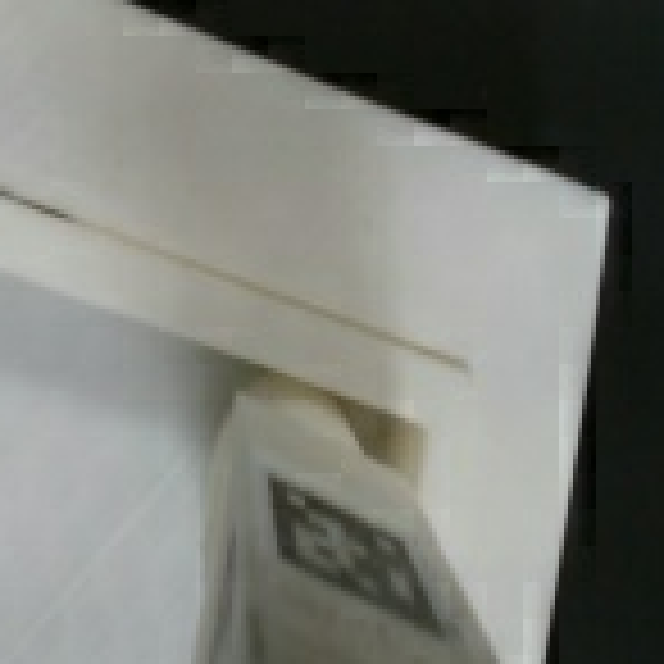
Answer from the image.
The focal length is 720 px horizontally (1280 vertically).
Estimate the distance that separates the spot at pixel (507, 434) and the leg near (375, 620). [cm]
5.7 cm or so.
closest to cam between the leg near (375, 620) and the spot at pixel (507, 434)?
That's the leg near (375, 620).
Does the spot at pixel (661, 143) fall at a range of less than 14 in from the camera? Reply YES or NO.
YES
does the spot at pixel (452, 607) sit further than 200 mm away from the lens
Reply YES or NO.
NO
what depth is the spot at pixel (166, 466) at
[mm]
Somewhere near 144 mm.
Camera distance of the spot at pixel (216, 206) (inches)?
Around 4.6 in.
